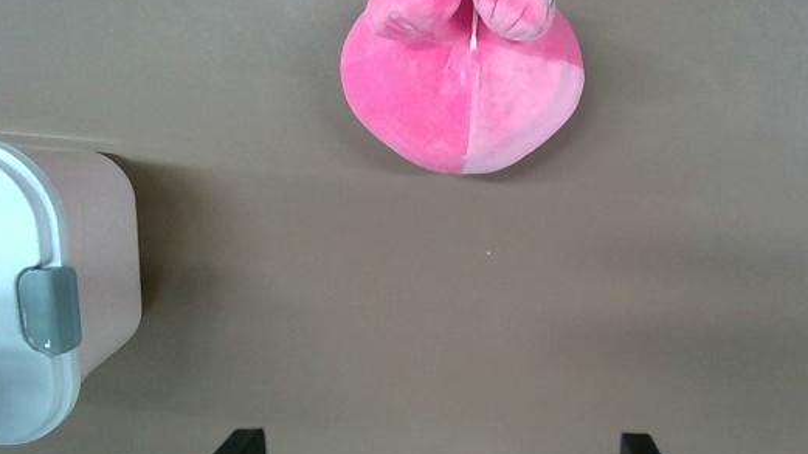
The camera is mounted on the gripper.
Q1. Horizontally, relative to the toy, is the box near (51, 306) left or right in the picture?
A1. left

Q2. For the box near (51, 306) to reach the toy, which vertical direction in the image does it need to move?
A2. up

